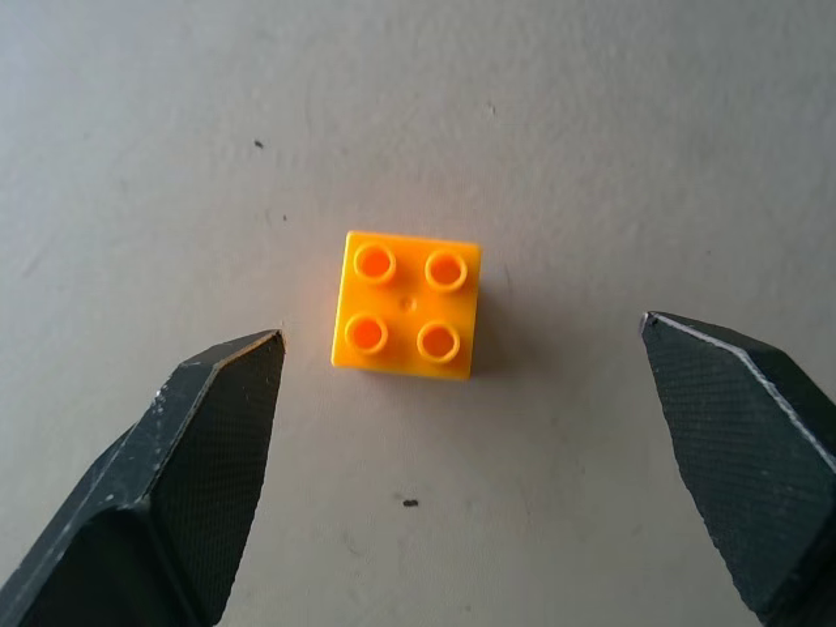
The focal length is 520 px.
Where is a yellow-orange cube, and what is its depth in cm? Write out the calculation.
Pixel: (408, 288)
Edges: (340, 298), (474, 312)
Span in the image = √((474 - 340)² + (312 - 298)²) = 135 px
Real span ≈ 2.7 cm
Depth = focal length · real span / span in the image = 520 · 2.7 / 135 = 10.4 cm
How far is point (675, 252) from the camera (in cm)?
13.5
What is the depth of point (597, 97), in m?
0.139
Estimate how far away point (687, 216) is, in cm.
13.6
